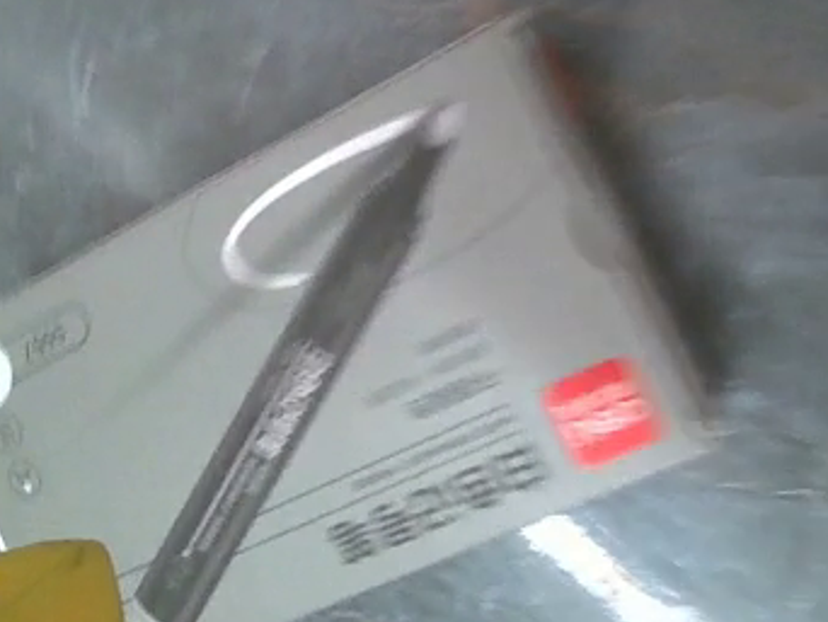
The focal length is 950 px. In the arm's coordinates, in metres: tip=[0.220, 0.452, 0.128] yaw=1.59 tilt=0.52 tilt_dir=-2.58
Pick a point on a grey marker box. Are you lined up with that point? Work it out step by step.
Grey marker box: pixel (516, 383)
Going straight down, the gripper lands at: (655, 428)
Gap right in the image ~ -0.025 m
Gap up in the image ~ 0.006 m
Image right, in the arm's axes = (cos(yaw), sin(yaw)) = (cos(1.59), sin(1.59)) = (-0.019, 1.000)
Image up, in the arm's axes = (-sin(yaw), cos(yaw)) = (-1.000, -0.019)
Move = gap right * image right + gap up * image up = -0.025 * (-0.019, 1.000) + 0.006 * (-1.000, -0.019) = (-0.006, -0.025) m
Goal = tip + move = (0.220, 0.452) + (-0.006, -0.025) = (0.214, 0.427) m
Length of the move = sqrt((-0.006)**2 + (-0.025)**2) = 0.026 m
Lined up (within 0.02 m)? 0.026 >= 0.02, so no
